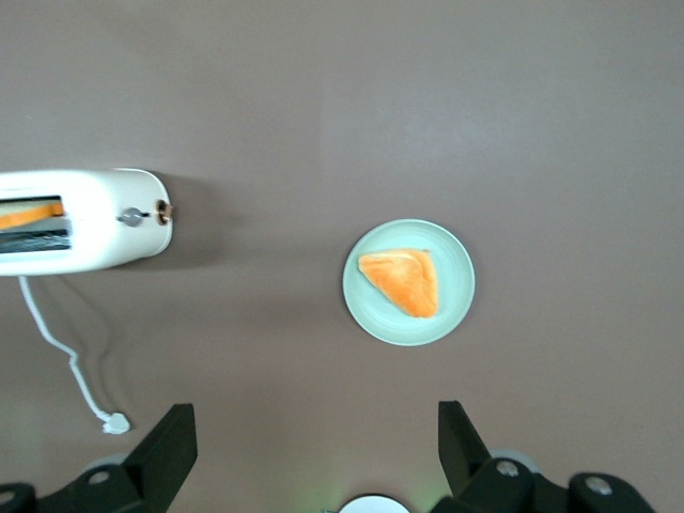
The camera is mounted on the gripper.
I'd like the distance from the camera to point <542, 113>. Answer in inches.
roughly 23.6 in

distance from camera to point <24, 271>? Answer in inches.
roughly 20.2 in

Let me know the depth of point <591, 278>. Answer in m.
roughly 0.637 m

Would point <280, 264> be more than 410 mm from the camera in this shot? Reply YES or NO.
YES

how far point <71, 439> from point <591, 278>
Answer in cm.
roughly 92.9 cm

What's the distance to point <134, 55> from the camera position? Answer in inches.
roughly 24.1 in

